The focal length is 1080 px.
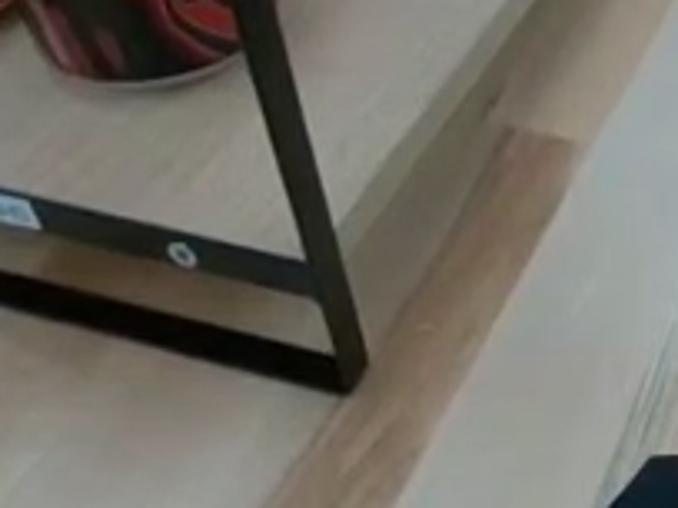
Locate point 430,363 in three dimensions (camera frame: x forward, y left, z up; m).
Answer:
(0.279, -0.024, -0.028)

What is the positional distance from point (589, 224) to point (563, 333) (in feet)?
0.144

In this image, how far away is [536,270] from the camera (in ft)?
0.975

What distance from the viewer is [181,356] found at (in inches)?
11.67

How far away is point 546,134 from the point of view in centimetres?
34.2

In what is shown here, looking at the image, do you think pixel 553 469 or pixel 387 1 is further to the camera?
pixel 387 1

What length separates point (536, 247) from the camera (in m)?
0.304

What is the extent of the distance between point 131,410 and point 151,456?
1.7 cm

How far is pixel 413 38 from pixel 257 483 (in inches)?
5.14

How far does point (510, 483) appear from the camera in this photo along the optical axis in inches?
9.72

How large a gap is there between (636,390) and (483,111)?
0.421 feet

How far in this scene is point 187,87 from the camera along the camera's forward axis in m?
0.303

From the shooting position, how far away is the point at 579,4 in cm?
39.5

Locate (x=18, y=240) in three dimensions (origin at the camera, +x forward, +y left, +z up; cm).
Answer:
(34.1, 8.9, 0.3)

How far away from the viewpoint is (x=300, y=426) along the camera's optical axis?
10.69 inches

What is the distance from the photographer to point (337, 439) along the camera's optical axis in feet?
0.872

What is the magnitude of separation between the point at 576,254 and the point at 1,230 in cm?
16.8

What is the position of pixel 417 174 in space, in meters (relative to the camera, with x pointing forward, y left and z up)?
(0.336, -0.025, 0.024)

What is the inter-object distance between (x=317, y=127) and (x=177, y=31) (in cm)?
4.3
